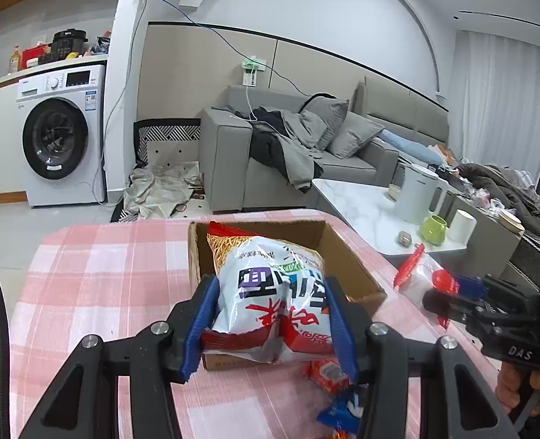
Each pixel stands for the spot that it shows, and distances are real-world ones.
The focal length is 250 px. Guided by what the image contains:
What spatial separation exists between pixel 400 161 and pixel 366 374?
7.689 feet

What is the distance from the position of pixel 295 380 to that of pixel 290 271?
0.969ft

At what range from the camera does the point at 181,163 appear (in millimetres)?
2201

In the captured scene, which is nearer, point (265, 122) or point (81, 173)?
point (81, 173)

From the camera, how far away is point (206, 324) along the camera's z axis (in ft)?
0.292

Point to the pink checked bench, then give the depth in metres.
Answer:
[116, 270], 0.426 metres

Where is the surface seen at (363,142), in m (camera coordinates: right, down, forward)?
(0.849, -0.696, 2.072)

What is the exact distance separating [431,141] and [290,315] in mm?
4158

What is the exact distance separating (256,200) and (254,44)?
149.1 cm

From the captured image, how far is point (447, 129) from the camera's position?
3.250m

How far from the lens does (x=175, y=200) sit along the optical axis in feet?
5.244

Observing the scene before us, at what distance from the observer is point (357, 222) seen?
98.4 centimetres

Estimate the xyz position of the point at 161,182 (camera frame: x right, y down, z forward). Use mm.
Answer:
(-848, -291, 1795)

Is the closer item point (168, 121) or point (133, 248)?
point (133, 248)

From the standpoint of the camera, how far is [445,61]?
2634 millimetres

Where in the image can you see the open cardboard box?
(341, 246)

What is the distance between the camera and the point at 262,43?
6.158 ft

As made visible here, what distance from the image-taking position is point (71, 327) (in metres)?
0.277

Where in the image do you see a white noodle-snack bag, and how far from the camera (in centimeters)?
[273,286], 10.2 centimeters

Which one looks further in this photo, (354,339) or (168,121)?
(168,121)
